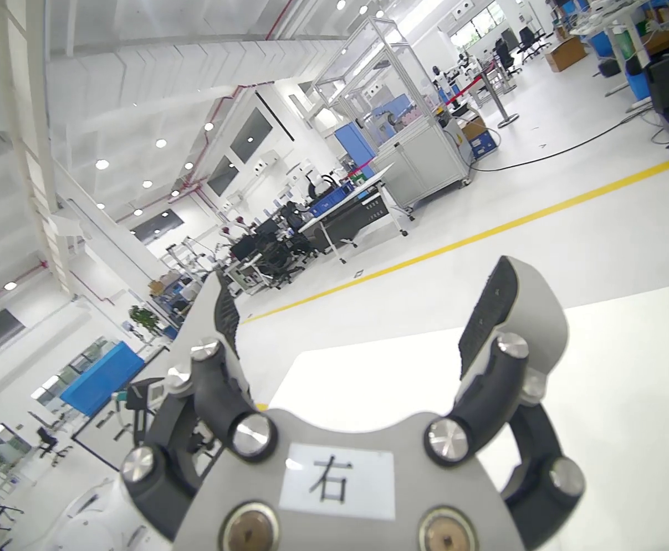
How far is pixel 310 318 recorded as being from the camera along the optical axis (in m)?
3.076

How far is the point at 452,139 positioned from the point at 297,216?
283.8 cm

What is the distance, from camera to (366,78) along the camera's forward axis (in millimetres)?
3061

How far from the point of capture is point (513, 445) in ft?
1.093

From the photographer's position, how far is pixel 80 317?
494.5 centimetres

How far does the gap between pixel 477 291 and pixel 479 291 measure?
1.4 cm

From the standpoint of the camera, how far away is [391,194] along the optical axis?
3472 millimetres

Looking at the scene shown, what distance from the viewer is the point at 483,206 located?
7.610 feet

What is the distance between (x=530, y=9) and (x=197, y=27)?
6652 mm

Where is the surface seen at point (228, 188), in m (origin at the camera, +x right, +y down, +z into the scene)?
(-2.525, -2.152, 6.316)

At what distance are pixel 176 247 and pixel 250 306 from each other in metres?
2.224

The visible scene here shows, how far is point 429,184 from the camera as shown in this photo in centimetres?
316.4

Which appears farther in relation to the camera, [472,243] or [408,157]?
[408,157]

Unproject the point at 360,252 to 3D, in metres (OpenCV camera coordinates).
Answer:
(0.400, -0.330, 3.622)

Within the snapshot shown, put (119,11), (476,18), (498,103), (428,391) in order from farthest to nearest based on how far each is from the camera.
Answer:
1. (476,18)
2. (498,103)
3. (119,11)
4. (428,391)

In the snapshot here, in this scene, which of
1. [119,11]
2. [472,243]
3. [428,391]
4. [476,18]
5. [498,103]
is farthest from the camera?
[476,18]

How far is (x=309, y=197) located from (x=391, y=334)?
3.243 m

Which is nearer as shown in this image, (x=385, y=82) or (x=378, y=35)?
(x=378, y=35)

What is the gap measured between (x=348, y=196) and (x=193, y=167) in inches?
195.16

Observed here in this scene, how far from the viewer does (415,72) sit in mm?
2946

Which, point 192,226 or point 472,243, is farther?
point 192,226

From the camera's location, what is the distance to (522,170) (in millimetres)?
2303

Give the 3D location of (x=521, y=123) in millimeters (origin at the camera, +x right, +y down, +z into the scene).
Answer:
(2528, -2042, 3222)
